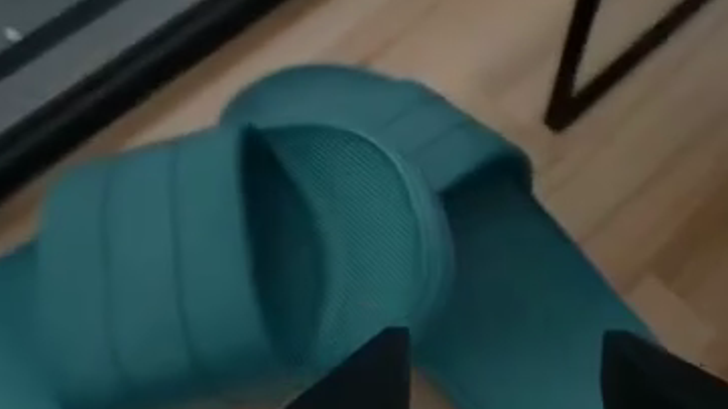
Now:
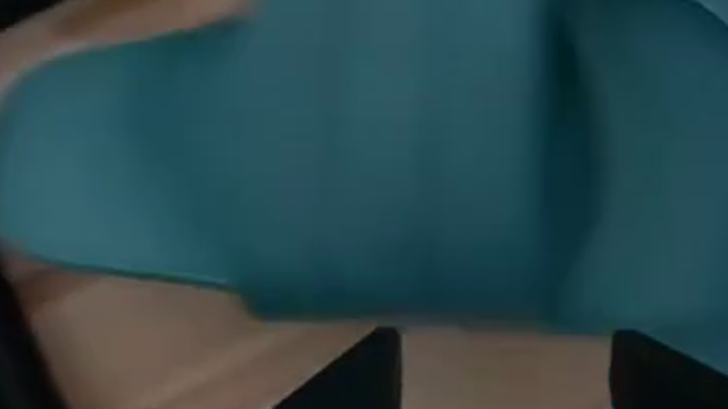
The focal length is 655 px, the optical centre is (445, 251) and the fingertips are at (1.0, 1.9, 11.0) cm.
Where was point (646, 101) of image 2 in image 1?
[338, 203]
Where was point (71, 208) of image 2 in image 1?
out of view
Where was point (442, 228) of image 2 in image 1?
[193, 320]
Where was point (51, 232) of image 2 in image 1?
out of view
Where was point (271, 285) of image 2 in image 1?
[81, 397]
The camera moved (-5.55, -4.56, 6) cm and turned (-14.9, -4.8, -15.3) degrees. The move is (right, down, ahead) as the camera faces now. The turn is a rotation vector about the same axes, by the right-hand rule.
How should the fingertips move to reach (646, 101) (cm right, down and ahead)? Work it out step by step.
Match in image 1: (338, 203)
Lens distortion: small
With the camera's turn undone = (338, 203) rotated by (14.9, 4.8, 15.3) degrees = (429, 6)
Shift in x = 429 − 646 = -217 px
Pixels from centre = 429 − 445 = -16 px
Depth = (focal length × move right − pixels from centre × move ahead) / shift = (655 × (-5.55) − (-16) × 6) / (-217) = (-3635.25 − (-96)) / (-217) = -3539.25 / (-217) = 16.3 cm
Right of the camera = (x − centre x) × depth / focal length = (646 − 445) × 16.3 / 655 = 5.0 cm
Down from the camera = (y − centre y) × depth / focal length = (101 − 251) × 16.3 / 655 = -3.7 cm
From the fingertips = (right, down, depth) − fingertips = (5.0, -3.7, 16.3) − (1.0, 1.9, 11.0) = (4.0, -5.6, 5.3) cm
Would the fingertips close on that exact spot? no
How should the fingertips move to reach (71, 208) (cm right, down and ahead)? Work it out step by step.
Match in image 1: out of view, so can't triangulate
Depth by eye ≈ 21.8 cm
Right of the camera ≈ -12.6 cm
Down from the camera ≈ -1.4 cm
From the fingertips = (right, down, depth) − fingertips = (-12.6, -1.4, 21.8) − (1.0, 1.9, 11.0) = (-13.6, -3.3, 10.8) cm
Would the fingertips close on that exact spot? no
